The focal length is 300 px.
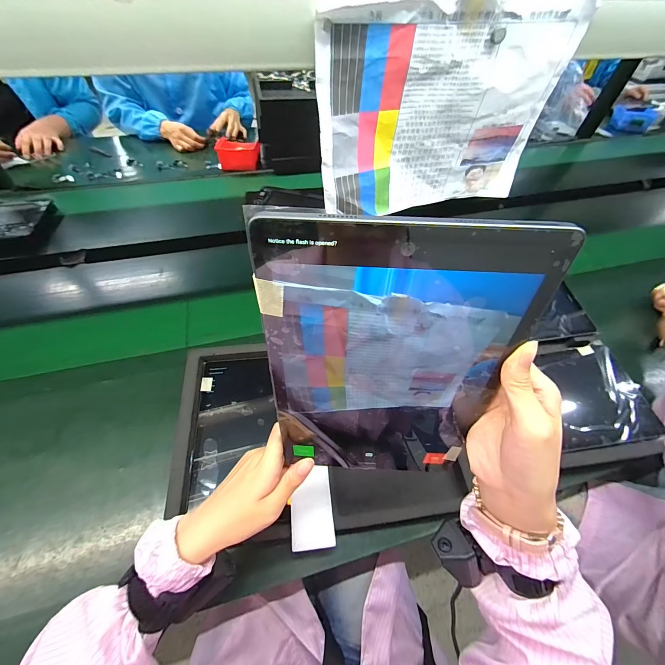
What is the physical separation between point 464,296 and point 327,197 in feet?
0.862

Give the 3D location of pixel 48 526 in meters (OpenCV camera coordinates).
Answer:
(-0.364, 0.250, 0.387)

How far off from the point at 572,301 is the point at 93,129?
5.496 feet

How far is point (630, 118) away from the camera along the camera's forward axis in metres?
1.374

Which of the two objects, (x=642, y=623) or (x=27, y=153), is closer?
(x=642, y=623)

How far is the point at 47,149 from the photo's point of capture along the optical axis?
3.160ft

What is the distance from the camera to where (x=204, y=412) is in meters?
0.477

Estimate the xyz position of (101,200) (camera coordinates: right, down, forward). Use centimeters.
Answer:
(-65.0, -37.0, 85.0)

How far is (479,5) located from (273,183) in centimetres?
78.4

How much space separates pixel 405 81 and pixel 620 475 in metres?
0.936

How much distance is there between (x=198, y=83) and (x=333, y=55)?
1.177m

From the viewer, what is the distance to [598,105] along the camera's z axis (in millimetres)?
1230

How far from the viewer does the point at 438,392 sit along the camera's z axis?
227mm

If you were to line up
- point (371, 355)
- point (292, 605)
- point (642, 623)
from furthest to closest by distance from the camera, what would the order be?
point (642, 623), point (292, 605), point (371, 355)

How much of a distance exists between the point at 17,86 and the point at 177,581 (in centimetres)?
151.2

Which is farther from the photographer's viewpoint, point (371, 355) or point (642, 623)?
point (642, 623)

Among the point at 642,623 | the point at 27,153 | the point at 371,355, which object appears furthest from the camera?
the point at 27,153

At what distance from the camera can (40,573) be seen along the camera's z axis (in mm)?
359

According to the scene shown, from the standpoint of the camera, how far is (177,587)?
257 millimetres

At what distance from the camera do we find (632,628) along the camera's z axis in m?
0.499

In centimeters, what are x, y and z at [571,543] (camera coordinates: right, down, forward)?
(17.6, 15.6, 22.3)

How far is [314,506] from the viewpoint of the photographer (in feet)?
1.263

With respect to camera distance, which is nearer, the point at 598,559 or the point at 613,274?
the point at 598,559
